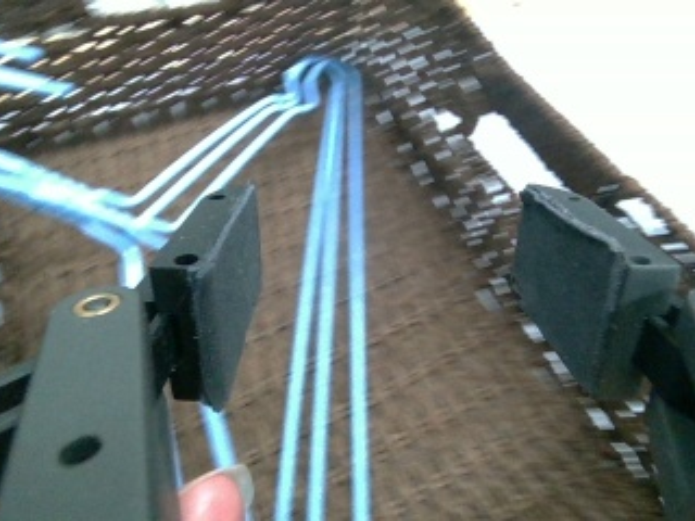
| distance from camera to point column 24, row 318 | 233 mm |
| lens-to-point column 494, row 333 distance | 262 mm |
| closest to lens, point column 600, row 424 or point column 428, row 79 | Point column 600, row 424 |
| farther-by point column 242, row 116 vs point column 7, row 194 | 59 mm |
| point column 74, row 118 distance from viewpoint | 300 mm |
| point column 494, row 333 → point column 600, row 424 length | 68 mm |
